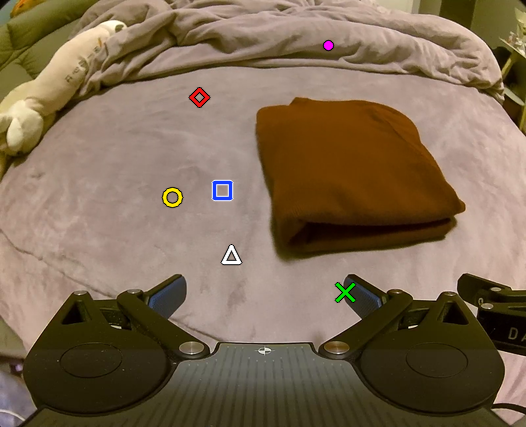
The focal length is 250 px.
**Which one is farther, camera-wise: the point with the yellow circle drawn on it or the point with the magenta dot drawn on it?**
The point with the magenta dot drawn on it is deeper.

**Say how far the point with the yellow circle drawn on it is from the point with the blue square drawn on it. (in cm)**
Just about 6.7 centimetres.

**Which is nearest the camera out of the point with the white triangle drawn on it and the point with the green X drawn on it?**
the point with the green X drawn on it

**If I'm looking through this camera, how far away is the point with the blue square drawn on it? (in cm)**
I'd say 31.1 centimetres.

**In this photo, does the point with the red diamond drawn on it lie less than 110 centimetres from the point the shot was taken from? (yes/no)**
yes

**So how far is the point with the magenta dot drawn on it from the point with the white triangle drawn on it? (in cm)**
My estimate is 54.4 centimetres.

